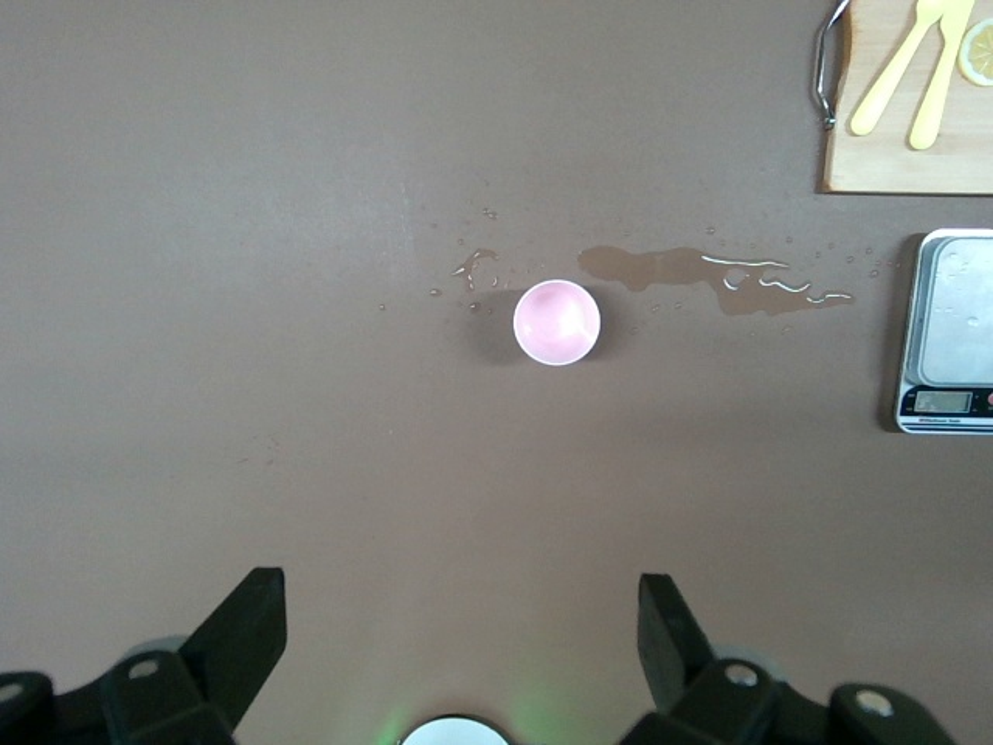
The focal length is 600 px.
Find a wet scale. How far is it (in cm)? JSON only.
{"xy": [947, 373], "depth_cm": 58.2}
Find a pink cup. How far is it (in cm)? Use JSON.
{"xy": [556, 317], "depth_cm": 57.5}
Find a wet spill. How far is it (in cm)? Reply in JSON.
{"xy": [747, 286], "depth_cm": 60.9}
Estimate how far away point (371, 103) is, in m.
0.585
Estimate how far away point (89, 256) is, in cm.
62.4
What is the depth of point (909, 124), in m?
0.558
